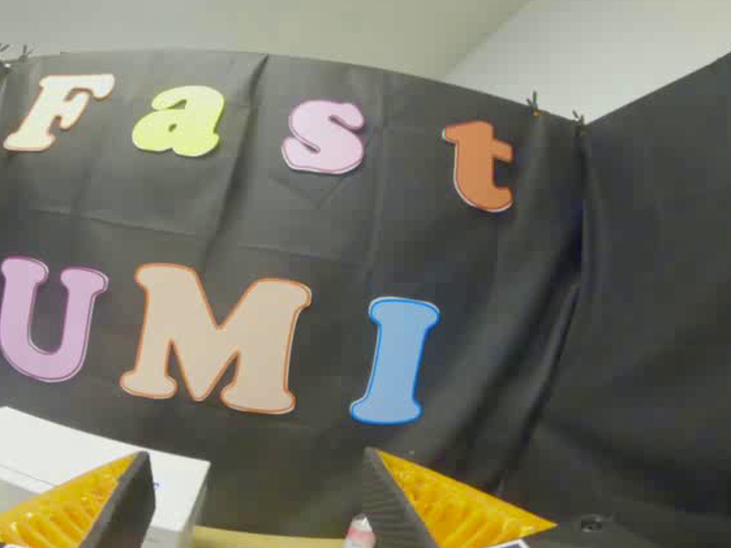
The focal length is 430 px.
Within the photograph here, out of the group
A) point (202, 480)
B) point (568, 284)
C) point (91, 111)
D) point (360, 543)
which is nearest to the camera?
point (202, 480)

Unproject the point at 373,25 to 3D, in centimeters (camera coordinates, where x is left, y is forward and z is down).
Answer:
(-14.9, 206.1, -164.4)

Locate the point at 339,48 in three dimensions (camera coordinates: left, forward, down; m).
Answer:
(0.073, 2.249, -1.578)

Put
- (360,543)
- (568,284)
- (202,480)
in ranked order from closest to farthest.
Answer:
(202,480)
(360,543)
(568,284)

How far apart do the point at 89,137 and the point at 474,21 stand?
7.218 ft

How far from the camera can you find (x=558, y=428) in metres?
0.90

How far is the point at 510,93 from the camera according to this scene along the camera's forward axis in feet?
5.92

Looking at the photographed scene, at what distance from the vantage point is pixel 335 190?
949 millimetres

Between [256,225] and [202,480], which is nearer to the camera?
[202,480]

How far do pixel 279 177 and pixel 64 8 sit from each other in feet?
6.51

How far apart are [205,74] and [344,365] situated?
35.87 inches

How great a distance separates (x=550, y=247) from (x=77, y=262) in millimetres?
1162

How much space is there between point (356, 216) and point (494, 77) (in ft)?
5.41

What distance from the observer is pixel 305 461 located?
2.636ft

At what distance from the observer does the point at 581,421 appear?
84.7 cm

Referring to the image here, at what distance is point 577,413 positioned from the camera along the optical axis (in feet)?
2.86

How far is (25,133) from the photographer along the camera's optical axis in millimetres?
768

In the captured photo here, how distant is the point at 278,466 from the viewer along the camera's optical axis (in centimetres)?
78.5

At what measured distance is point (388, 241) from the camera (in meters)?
0.95

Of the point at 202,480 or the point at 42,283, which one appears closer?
the point at 202,480

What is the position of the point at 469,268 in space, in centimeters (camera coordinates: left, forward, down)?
(-25.5, 99.3, -1.4)

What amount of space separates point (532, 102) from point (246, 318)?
119.4 cm
